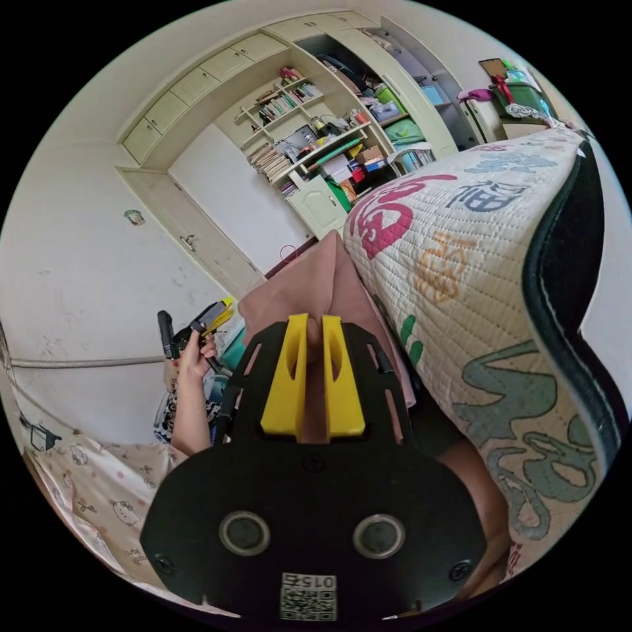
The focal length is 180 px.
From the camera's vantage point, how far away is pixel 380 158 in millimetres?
1743

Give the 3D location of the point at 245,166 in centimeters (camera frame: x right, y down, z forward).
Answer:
(-106.2, -233.9, 216.5)

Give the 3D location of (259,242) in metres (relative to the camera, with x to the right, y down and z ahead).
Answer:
(-0.952, -1.304, 2.926)

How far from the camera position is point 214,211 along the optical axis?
249.2 centimetres

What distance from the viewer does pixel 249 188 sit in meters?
2.37

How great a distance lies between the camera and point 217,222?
102.44 inches

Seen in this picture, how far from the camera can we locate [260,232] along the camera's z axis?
2826mm

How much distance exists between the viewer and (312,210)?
2096mm

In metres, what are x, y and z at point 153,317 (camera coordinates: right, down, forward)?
(-1.217, -0.011, 1.084)

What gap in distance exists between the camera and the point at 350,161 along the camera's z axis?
2.03 m

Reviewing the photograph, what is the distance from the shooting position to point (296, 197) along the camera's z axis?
1991 mm

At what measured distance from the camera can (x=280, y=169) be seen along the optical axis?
1801 millimetres
